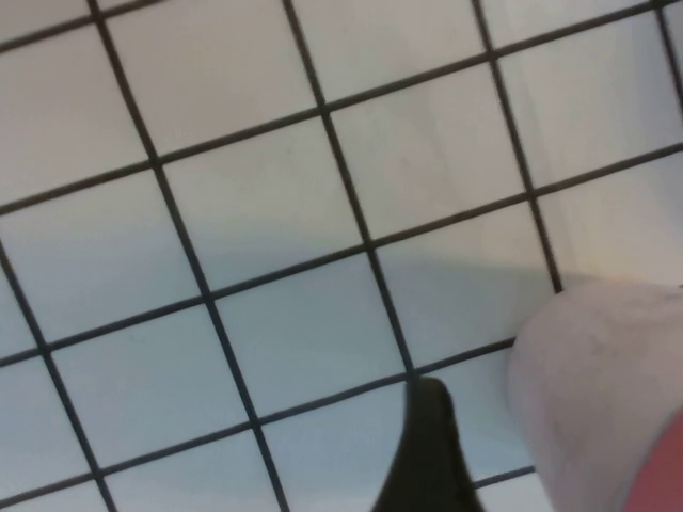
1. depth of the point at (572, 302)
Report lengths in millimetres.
roughly 180mm
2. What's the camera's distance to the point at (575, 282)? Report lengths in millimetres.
roughly 197mm
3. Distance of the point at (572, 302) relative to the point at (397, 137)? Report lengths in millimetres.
roughly 68mm
